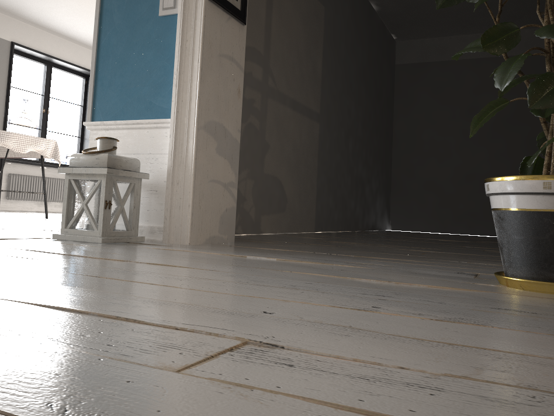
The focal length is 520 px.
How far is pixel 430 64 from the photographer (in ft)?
25.7

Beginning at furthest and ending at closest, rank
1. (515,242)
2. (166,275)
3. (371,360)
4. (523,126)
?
(523,126), (515,242), (166,275), (371,360)

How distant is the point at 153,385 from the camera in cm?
49

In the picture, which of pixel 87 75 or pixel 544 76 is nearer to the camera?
pixel 544 76

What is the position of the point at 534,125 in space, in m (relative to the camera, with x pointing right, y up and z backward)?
(3.64, 1.16, -7.23)

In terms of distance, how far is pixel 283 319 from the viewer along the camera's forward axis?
2.68ft

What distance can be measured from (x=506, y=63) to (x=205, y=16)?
1509mm

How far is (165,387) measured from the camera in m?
0.49

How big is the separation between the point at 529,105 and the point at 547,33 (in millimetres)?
189

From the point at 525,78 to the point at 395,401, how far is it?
1266 mm

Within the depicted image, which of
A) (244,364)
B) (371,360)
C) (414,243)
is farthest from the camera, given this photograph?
(414,243)

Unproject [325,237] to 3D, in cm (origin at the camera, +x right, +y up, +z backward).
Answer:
(38, -23, -410)

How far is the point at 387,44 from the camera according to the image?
7.55 m

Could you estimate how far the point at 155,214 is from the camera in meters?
2.52

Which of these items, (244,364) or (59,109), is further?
(59,109)

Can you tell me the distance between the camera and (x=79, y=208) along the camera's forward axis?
90.4 inches

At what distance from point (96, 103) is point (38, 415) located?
253 cm

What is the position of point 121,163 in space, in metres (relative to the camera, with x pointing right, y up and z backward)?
(-0.70, 0.20, -2.33)

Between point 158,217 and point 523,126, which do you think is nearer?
point 158,217

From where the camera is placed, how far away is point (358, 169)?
640 cm

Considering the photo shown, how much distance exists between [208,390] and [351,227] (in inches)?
229

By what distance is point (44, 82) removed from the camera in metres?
8.78

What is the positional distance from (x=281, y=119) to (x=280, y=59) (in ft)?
1.62
